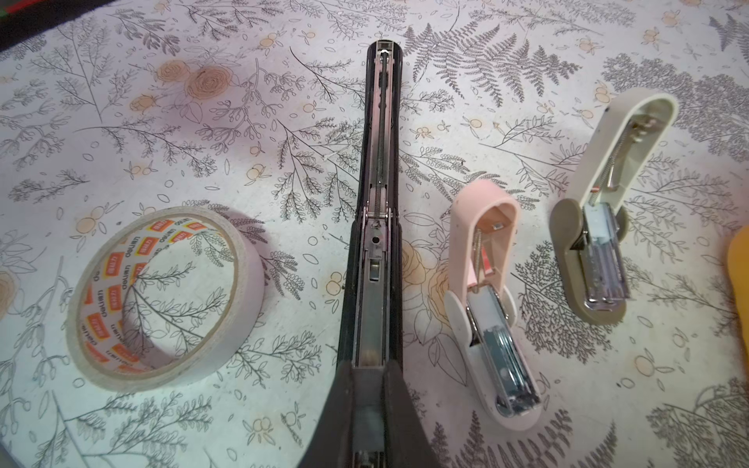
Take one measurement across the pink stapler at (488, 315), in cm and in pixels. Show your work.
Physical span ≈ 10.8 cm
Edges: (474, 182), (500, 423)
Span in pixels = √((500 - 474)² + (423 - 182)²) = 242 px
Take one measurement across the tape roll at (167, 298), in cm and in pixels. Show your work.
Physical span ≈ 9.3 cm
Edges: (103, 245), (222, 364)
Span in pixels = √((222 - 103)² + (364 - 245)²) = 168 px
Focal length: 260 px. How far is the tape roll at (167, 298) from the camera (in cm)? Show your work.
Distance = focal length × physical span / span in pixels = 260 × 9.3 / 168 = 14.4 cm
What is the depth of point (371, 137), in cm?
16.8
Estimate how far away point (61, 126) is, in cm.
21.5
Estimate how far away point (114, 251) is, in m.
0.15
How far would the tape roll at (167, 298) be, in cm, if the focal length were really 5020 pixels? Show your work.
Distance = focal length × physical span / span in pixels = 5020 × 9.3 / 168 = 277.9 cm
